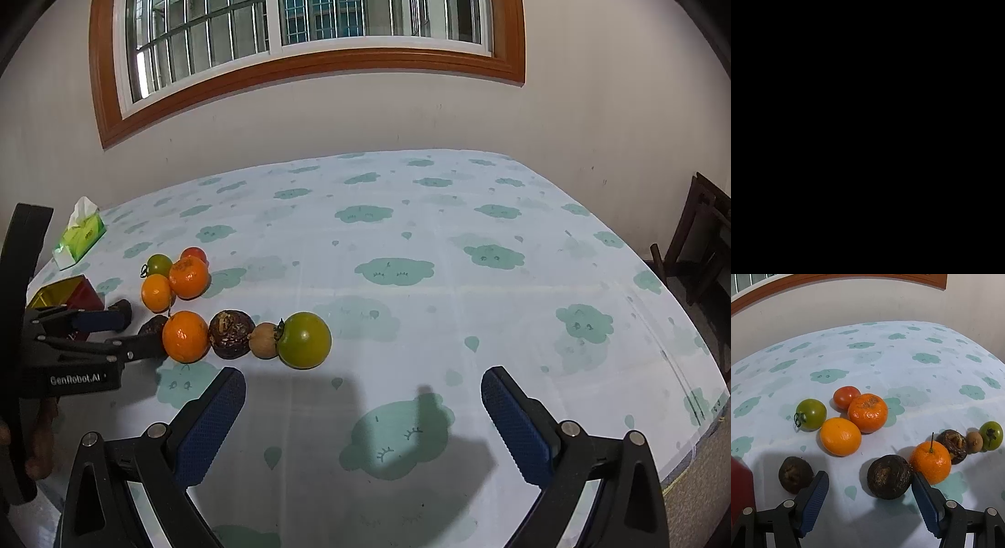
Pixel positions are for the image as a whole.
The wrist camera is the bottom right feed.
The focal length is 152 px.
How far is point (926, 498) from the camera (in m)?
0.083
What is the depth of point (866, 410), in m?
0.147
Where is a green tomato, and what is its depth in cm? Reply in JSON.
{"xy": [991, 435], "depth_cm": 13.3}
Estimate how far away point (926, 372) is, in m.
0.247
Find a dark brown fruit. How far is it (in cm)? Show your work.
Position in the image: (888, 476)
Edges: (870, 491), (908, 462)
Size in pixels = sqrt((908 - 870)^2 + (491 - 462)^2) = 48 px
Real size ≈ 3.9 cm
Distance from the camera = focal length * real size / size in pixels = 152 * 3.9 / 48 = 12.3 cm
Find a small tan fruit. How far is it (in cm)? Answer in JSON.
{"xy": [974, 441], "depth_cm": 13.9}
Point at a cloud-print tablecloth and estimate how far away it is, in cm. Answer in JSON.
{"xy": [893, 370], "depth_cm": 24.5}
